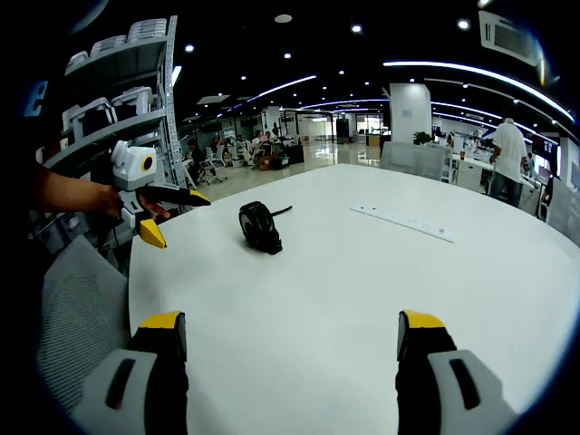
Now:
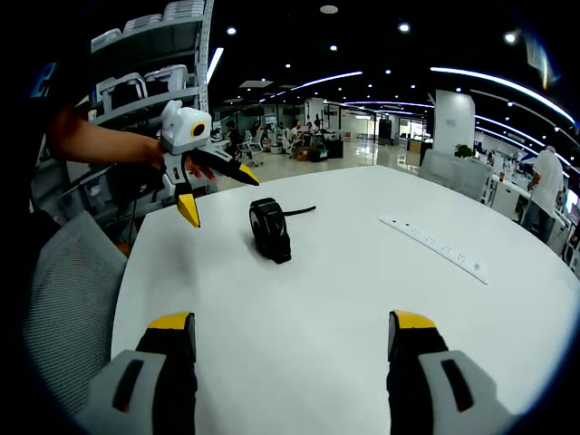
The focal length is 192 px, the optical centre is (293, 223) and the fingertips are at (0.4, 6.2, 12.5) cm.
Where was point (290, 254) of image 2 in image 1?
[281, 245]
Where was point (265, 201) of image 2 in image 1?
[253, 204]
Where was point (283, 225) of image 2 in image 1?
[271, 222]
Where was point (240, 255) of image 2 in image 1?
[235, 253]
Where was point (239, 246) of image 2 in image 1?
[233, 247]
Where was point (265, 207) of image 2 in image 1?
[255, 208]
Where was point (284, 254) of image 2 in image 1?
[276, 245]
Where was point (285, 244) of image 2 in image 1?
[276, 237]
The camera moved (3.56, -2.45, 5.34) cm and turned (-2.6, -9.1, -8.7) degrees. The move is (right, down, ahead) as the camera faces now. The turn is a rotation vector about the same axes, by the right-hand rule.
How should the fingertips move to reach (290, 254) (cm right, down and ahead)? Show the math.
Match in image 1: (281, 245)
Lens distortion: small
With the camera's turn undone = (281, 245) rotated by (2.6, 9.1, 8.7) degrees = (309, 237)
Parallax in x = 309 - 290 = 19 px
Pixels from centre = 309 - 293 = 16 px
Depth = (focal length * move right - pixels from centre * move ahead) / parallax = (192 * 3.56 - 16 * 5.34) / 19 = (683.52 - 85.44) / 19 = 598.08 / 19 = 31.5 cm
Right of the camera = (x - centre x) * depth / focal length = (290 - 293) * 31.5 / 192 = -0.5 cm
Down from the camera = (y - centre y) * depth / focal length = (254 - 223) * 31.5 / 192 = 5.1 cm
From the fingertips = (right, down, depth) - fingertips = (-0.5, 5.1, 31.5) - (0.4, 6.2, 12.5) = (-0.9, -1.1, 19.0) cm
Between the fingers? no
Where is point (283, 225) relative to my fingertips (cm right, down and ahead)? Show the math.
Match in image 1: (271, 222)
Lens distortion: small
With the camera's turn undone = (271, 222) rotated by (2.6, 9.1, 8.7) degrees = (303, 212)
Parallax in x = 303 - 283 = 20 px
Pixels from centre = 303 - 293 = 10 px
Depth = (focal length * move right - pixels from centre * move ahead) / parallax = (192 * 3.56 - 10 * 5.34) / 20 = (683.52 - 53.4) / 20 = 630.12 / 20 = 31.5 cm
Right of the camera = (x - centre x) * depth / focal length = (283 - 293) * 31.5 / 192 = -1.6 cm
Down from the camera = (y - centre y) * depth / focal length = (225 - 223) * 31.5 / 192 = 0.3 cm
From the fingertips = (right, down, depth) - fingertips = (-1.6, 0.3, 31.5) - (0.4, 6.2, 12.5) = (-2.0, -5.9, 19.0) cm
Between the fingers? no
